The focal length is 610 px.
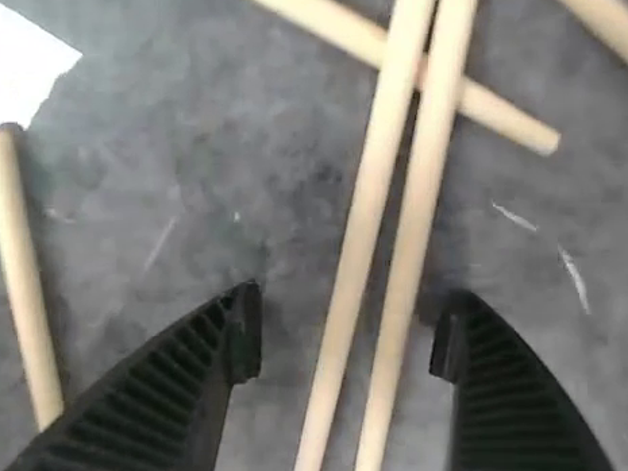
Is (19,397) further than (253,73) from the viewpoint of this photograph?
Yes

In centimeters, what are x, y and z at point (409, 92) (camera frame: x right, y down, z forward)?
(1.7, -2.5, 10.4)

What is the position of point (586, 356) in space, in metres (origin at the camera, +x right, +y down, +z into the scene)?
(0.059, 0.026, 0.133)

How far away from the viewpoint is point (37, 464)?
0.265ft

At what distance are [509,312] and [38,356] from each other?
10.0cm

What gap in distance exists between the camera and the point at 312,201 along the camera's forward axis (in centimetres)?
11.9

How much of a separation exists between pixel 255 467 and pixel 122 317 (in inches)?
1.95

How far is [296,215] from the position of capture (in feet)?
0.40

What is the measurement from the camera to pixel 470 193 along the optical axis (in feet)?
0.38

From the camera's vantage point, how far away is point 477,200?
0.386 ft

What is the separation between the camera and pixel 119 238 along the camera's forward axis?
0.12 metres

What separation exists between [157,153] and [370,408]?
0.07 metres

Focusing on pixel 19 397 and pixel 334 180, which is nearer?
pixel 334 180

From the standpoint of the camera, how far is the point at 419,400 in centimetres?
13.9

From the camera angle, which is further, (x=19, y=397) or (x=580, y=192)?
(x=19, y=397)

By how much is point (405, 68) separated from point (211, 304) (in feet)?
0.18

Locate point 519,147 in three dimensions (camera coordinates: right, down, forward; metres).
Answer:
(0.038, -0.016, 0.113)

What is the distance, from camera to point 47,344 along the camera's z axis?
0.13 m

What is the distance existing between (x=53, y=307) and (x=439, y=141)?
86 millimetres

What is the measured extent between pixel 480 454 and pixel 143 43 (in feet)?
0.28

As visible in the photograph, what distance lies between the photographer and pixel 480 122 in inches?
4.31
